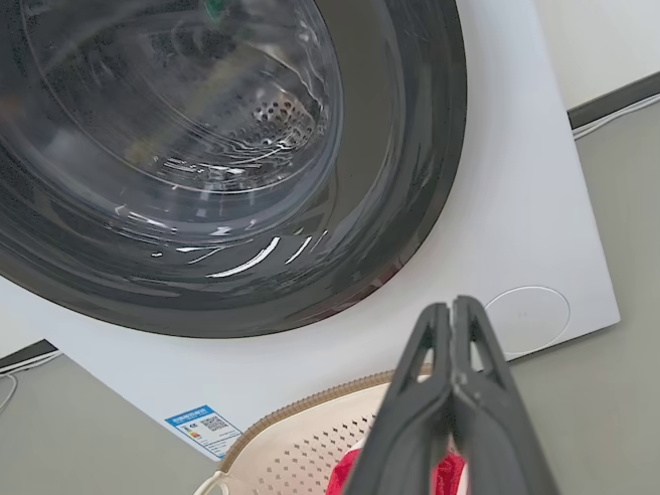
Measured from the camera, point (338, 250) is 469 mm away.
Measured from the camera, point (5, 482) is 1053 mm away.
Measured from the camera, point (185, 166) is 493 mm away.
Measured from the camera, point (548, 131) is 412 mm away.
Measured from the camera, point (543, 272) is 500 mm away.
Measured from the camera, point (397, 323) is 554 mm away.
